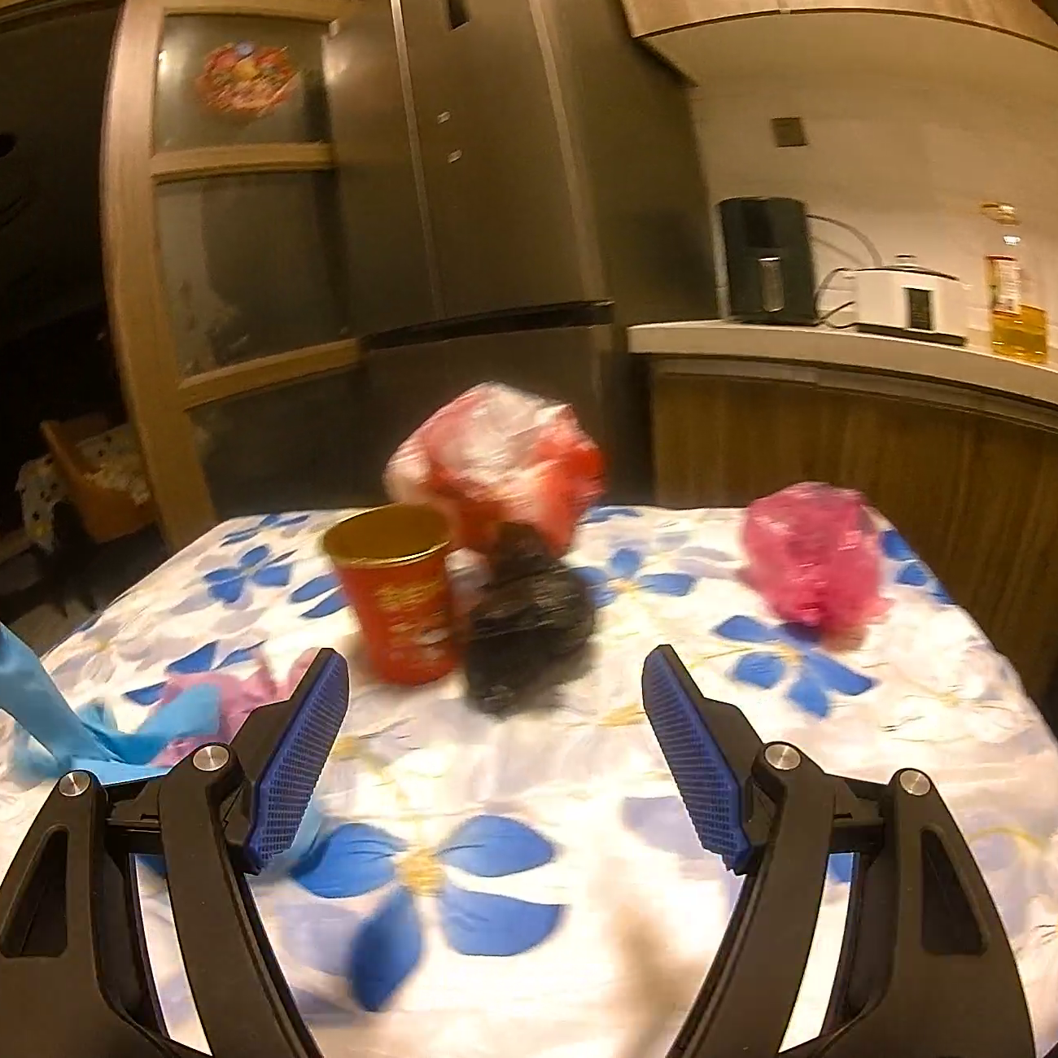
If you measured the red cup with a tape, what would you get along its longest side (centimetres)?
10.1 cm
